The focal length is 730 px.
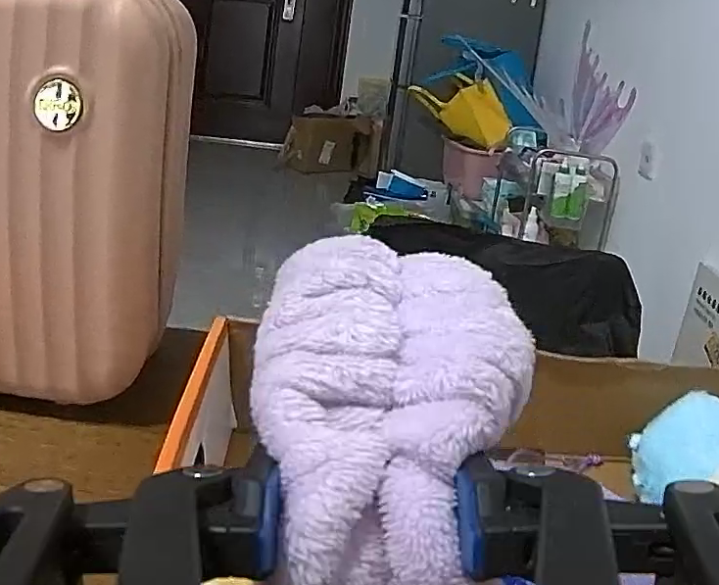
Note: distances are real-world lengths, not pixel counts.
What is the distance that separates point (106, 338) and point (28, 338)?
0.146 feet

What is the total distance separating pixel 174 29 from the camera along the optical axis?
0.355 metres

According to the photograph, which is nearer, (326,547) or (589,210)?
(326,547)

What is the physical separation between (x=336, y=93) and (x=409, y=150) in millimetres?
1793

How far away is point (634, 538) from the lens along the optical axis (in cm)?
9.5

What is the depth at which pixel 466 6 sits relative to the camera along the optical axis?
2737 millimetres

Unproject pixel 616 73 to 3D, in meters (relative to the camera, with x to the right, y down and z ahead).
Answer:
(0.751, -0.636, 1.982)

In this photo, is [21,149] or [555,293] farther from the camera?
[555,293]

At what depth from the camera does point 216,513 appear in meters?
0.106

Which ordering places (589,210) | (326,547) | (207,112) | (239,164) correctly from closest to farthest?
(326,547) → (589,210) → (239,164) → (207,112)

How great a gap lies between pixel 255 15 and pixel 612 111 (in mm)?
3025

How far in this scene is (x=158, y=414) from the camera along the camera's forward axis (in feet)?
1.350

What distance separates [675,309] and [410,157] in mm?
1655

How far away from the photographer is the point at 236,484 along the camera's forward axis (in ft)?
0.365

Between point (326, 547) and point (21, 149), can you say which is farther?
point (21, 149)

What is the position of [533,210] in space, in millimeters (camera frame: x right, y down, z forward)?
(475, -223, 1962)

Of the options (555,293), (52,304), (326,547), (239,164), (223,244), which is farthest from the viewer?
(239,164)

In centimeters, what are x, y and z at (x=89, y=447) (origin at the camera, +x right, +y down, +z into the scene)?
(-14.5, 8.4, 37.1)

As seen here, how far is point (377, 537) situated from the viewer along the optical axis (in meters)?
0.117

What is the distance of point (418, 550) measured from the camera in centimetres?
11.5

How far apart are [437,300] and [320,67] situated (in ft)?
15.149

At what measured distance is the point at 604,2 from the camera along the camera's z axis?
2107mm

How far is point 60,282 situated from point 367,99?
14.150 feet
